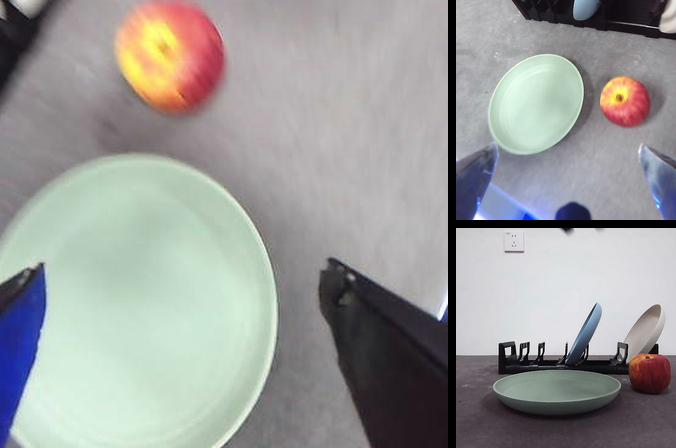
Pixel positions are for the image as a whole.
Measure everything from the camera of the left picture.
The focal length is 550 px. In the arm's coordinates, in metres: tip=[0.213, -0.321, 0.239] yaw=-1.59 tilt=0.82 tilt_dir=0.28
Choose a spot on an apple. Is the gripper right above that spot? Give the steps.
Apple: at (170, 52)
Spot straight below the gripper: (303, 361)
Gap right in the image ≈ -0.059 m
Gap up in the image ≈ 0.187 m
Image right, in the arm's axes = (cos(yaw), sin(yaw)) = (cos(-1.59), sin(-1.59)) = (-0.019, -1.000)
Image up, in the arm's axes = (-sin(yaw), cos(yaw)) = (1.000, -0.019)
Move = gap right * image right + gap up * image up = -0.059 * (-0.019, -1.000) + 0.187 * (1.000, -0.019) = (0.188, 0.055) m
Goal = tip + move = (0.213, -0.321) + (0.188, 0.055) = (0.401, -0.266) m
Length of the move = sqrt(0.188^2 + 0.055^2) = 0.196 m
Lined up (within 0.02 m)? 0.196 >= 0.02, so no
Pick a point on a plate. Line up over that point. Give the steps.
Plate: at (140, 300)
Spot straight below the gripper: (303, 361)
Gap right in the image ≈ -0.105 m
Gap up in the image ≈ 0.041 m
Image right, in the arm's axes = (cos(yaw), sin(yaw)) = (cos(-1.59), sin(-1.59)) = (-0.019, -1.000)
Image up, in the arm's axes = (-sin(yaw), cos(yaw)) = (1.000, -0.019)
Move = gap right * image right + gap up * image up = -0.105 * (-0.019, -1.000) + 0.041 * (1.000, -0.019) = (0.043, 0.104) m
Goal = tip + move = (0.213, -0.321) + (0.043, 0.104) = (0.256, -0.217) m
Length of the move = sqrt(0.043^2 + 0.104^2) = 0.113 m
Lined up before moving (within 0.02 m)? 0.113 >= 0.02, so no
